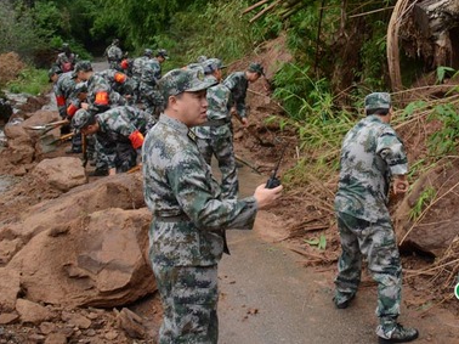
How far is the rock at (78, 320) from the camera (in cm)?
502.7
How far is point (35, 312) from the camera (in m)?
5.00
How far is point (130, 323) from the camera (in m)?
5.05
